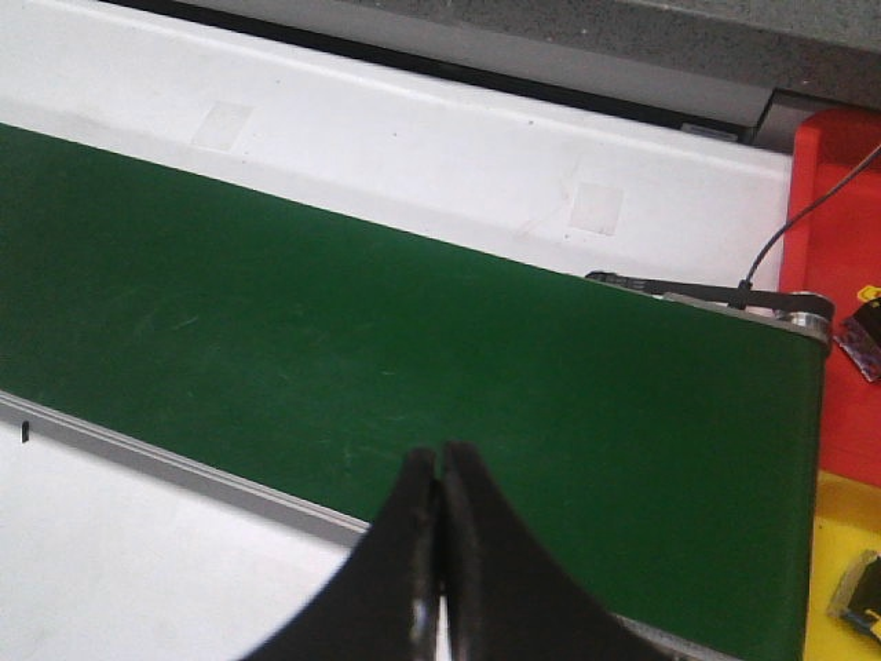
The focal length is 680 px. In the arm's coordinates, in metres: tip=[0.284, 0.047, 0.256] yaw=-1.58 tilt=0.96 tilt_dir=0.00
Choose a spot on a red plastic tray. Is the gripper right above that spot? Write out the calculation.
Red plastic tray: at (830, 251)
Going straight down, the gripper lands at: (460, 652)
Offset right in the image: about 0.235 m
Offset up in the image: about 0.229 m
Image right, in the arm's axes = (cos(yaw), sin(yaw)) = (cos(-1.58), sin(-1.58)) = (-0.009, -1.000)
Image up, in the arm's axes = (-sin(yaw), cos(yaw)) = (1.000, -0.009)
Move = offset right * image right + offset up * image up = 0.235 * (-0.009, -1.000) + 0.229 * (1.000, -0.009) = (0.227, -0.237) m
New position = tip + move = (0.284, 0.047) + (0.227, -0.237) = (0.511, -0.190) m
Length of the move = sqrt(0.227^2 + (-0.237)^2) = 0.328 m
Lined up (within 0.02 m)? 0.328 >= 0.02, so no
